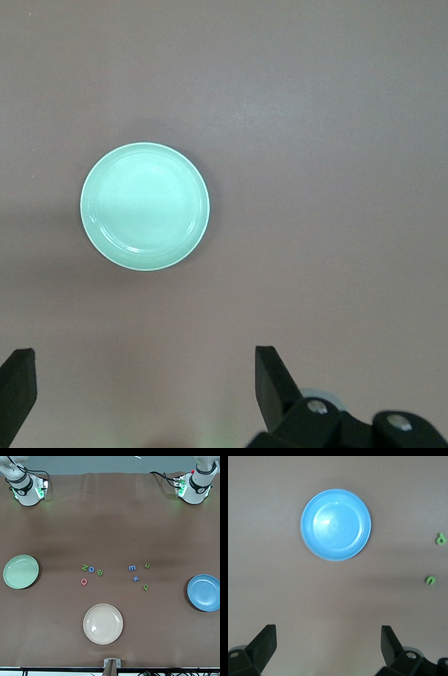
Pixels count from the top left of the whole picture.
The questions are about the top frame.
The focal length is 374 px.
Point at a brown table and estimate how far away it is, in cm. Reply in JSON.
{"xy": [322, 101], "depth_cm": 55.9}
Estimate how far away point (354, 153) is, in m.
0.570
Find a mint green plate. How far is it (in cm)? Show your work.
Position in the image: (144, 206)
Opposite edges: (99, 160), (191, 253)
Size in the image = √((191 − 99)² + (253 − 160)²) = 131 px
Actual size ≈ 20.0 cm
Distance = focal length × actual size / size in the image = 374 × 20.0 / 131 = 57.1 cm
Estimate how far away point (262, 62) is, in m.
0.552
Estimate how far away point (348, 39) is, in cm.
54.3
